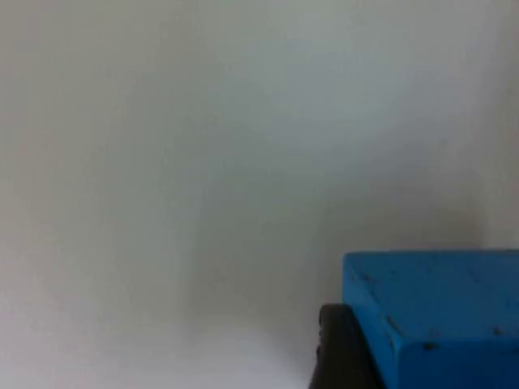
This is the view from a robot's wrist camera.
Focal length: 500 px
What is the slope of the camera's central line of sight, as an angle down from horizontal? approximately 74 deg
